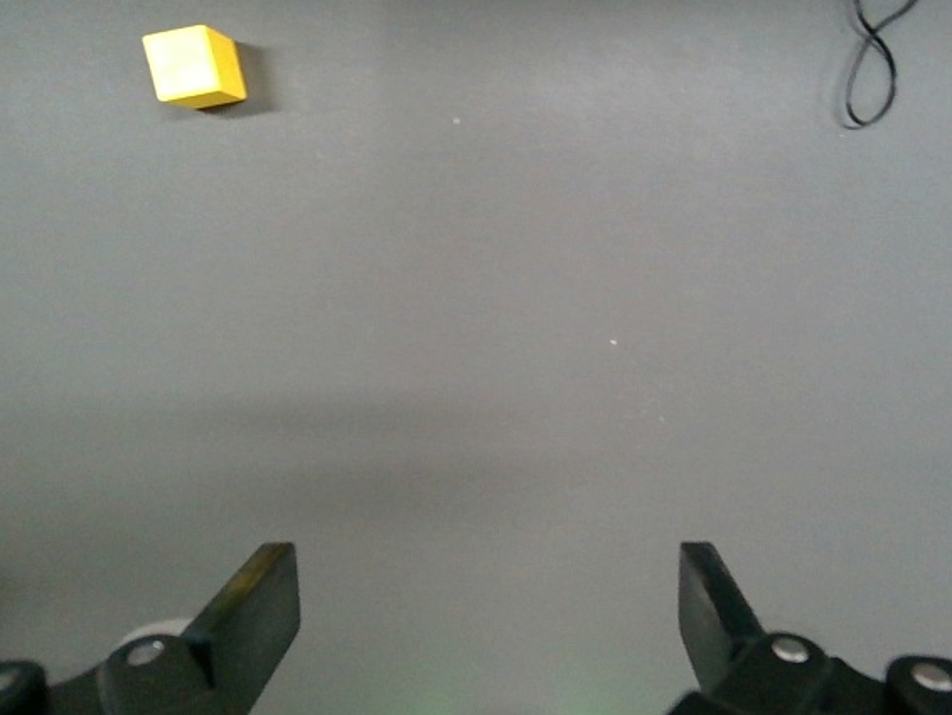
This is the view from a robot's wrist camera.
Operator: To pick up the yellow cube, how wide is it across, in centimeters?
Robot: 6.5 centimeters
